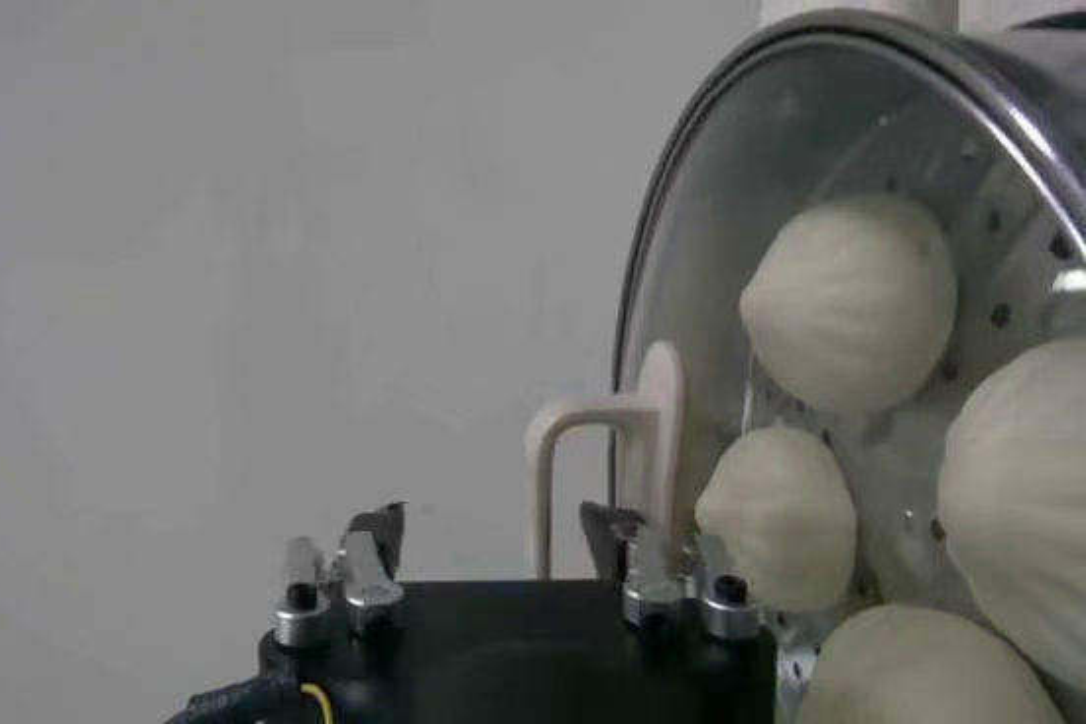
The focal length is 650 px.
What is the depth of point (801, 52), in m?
0.18
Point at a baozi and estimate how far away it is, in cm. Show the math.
Position in the image: (848, 301)
Opposite edges: (795, 399), (916, 205)
Size in pixels = √((916 - 795)² + (399 - 205)²) = 229 px
Physical size ≈ 7.5 cm
Distance = focal length · physical size / size in pixels = 650 · 7.5 / 229 = 21.3 cm
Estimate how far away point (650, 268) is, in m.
0.30
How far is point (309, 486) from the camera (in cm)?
51.1
